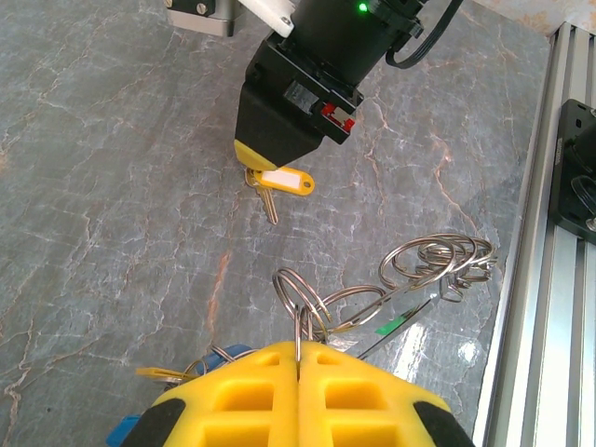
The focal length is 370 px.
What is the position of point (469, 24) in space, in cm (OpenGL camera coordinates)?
(23.7, 26.9, -48.8)

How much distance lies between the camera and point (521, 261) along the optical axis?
30.3 centimetres

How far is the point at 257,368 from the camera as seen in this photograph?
2.99 inches

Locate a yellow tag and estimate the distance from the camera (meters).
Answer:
(160, 375), 0.202 meters

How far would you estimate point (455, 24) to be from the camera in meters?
0.478

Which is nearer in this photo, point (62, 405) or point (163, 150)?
point (62, 405)

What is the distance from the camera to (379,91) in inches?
14.74

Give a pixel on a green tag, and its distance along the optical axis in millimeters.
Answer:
(396, 322), 249 millimeters

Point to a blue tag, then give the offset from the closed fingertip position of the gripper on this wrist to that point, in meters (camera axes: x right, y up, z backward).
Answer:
(219,354), offset (-0.045, -0.041, -0.120)

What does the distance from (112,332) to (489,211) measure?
1.014ft

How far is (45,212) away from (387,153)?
271 mm

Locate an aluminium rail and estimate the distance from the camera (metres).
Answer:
(549, 234), 0.326 metres

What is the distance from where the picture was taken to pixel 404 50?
417 millimetres

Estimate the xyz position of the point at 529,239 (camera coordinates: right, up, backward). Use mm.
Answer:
(206, -13, -317)

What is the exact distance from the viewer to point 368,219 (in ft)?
0.952

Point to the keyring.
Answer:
(326, 302)

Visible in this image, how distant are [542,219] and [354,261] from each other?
197mm

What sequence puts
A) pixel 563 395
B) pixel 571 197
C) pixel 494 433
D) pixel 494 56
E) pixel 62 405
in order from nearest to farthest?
pixel 62 405 → pixel 494 433 → pixel 563 395 → pixel 571 197 → pixel 494 56

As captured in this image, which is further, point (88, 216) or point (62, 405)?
point (88, 216)

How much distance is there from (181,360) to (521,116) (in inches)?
16.70

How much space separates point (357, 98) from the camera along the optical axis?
211 mm

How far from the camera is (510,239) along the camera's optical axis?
0.312 metres
